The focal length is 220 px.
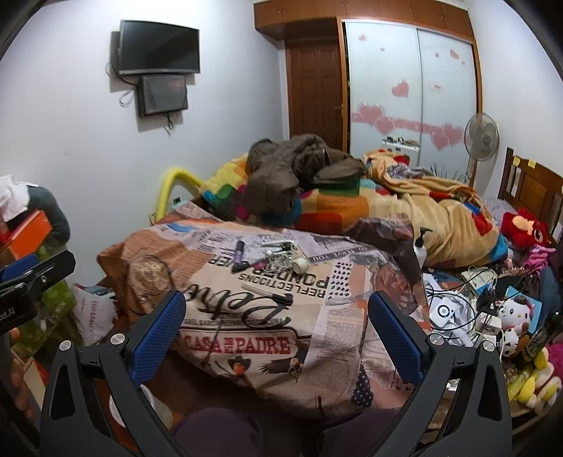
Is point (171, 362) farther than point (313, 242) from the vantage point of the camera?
Yes

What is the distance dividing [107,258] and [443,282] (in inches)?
44.49

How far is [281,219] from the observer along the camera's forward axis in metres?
0.791

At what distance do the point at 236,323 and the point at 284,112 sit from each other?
3.063 meters

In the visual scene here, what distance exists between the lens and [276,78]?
243.4 cm

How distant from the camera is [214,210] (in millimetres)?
1027

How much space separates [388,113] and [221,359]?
7.738 feet

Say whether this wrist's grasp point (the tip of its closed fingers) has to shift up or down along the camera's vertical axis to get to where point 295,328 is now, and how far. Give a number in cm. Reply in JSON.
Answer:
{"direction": "down", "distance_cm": 14.7}

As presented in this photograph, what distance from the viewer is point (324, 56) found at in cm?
213.0

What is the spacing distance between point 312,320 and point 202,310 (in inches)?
10.12

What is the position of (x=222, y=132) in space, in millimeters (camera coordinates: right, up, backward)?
(-494, 940, -1847)

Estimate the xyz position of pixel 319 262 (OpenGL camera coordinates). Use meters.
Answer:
(0.116, -0.077, -0.549)

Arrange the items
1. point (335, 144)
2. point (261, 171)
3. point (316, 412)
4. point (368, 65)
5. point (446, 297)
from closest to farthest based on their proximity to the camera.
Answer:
point (316, 412), point (446, 297), point (261, 171), point (368, 65), point (335, 144)

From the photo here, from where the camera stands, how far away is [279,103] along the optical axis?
2.672m

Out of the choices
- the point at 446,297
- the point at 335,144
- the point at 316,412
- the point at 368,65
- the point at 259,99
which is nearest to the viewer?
the point at 316,412

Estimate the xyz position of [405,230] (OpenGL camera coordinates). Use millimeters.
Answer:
(404, 8, -584)

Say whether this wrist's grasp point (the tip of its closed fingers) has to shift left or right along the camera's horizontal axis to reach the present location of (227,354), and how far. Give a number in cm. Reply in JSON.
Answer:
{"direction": "left", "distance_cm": 10.3}

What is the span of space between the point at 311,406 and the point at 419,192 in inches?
32.36

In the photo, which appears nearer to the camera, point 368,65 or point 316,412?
point 316,412

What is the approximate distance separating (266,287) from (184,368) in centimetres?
60.9

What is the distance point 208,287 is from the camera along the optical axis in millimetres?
492

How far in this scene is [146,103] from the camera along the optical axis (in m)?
1.013

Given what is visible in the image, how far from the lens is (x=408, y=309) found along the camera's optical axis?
457mm

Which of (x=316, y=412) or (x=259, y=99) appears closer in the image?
(x=316, y=412)

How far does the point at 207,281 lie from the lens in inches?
20.09

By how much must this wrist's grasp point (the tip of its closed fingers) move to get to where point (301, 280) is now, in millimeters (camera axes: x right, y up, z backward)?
(62, -74, -369)

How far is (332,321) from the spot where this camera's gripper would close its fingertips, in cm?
31.3
